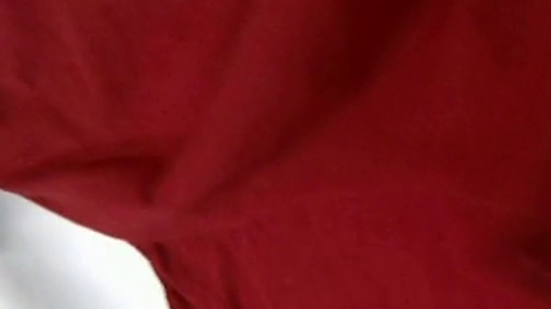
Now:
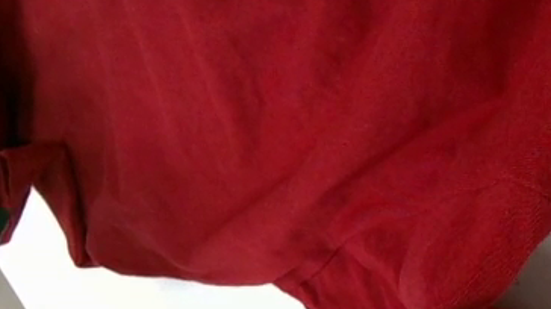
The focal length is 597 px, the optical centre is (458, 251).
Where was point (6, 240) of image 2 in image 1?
out of view
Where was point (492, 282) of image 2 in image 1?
moved
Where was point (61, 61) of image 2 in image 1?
out of view
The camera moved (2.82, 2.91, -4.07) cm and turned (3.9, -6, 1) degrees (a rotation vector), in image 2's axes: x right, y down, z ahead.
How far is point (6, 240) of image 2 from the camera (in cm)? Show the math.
Same point in image 1: out of view, so can't triangulate
Depth by eye ~ 38.8 cm
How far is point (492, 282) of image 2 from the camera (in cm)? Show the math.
Same point in image 1: it moved, so can't triangulate
Depth by eye ~ 15.7 cm
